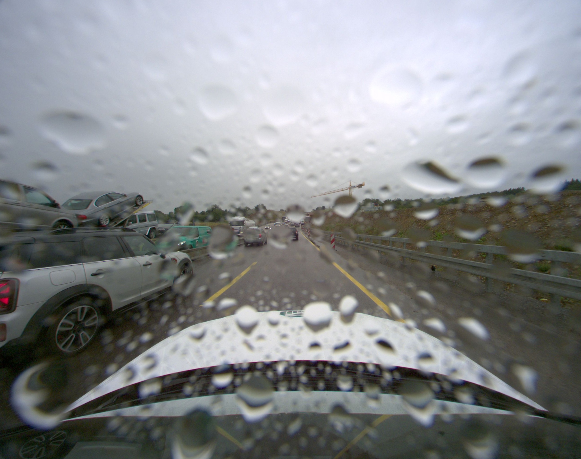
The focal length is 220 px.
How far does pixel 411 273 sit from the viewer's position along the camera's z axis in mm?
7350

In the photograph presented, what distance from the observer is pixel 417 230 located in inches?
782

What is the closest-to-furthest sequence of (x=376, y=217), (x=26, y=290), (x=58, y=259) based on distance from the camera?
(x=26, y=290) → (x=58, y=259) → (x=376, y=217)

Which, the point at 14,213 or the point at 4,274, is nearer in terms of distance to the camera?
the point at 4,274

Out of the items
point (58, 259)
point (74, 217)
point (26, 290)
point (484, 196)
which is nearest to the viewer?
point (26, 290)

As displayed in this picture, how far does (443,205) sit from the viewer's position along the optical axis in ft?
69.2

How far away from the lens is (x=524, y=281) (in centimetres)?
411

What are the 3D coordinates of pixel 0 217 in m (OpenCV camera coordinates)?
(-9.35, -0.34, 6.90)

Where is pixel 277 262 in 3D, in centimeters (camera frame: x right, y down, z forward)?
(-81, 157, 1021)

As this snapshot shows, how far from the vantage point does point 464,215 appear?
16442 mm

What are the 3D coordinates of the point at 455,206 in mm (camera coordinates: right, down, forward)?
(14066, -1879, 19006)

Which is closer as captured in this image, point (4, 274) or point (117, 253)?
point (4, 274)

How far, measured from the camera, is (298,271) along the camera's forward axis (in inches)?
313

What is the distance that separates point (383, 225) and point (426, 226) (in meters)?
9.75

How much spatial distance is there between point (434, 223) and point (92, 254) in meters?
21.6

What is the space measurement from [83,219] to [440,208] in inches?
1023

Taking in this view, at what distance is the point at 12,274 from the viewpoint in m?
2.18

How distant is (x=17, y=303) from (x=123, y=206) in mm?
11996

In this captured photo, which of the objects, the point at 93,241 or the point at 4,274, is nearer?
the point at 4,274

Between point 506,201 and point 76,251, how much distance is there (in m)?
20.3

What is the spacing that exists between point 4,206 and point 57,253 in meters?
7.83

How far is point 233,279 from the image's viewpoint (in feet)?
21.6

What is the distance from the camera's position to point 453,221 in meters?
16.7
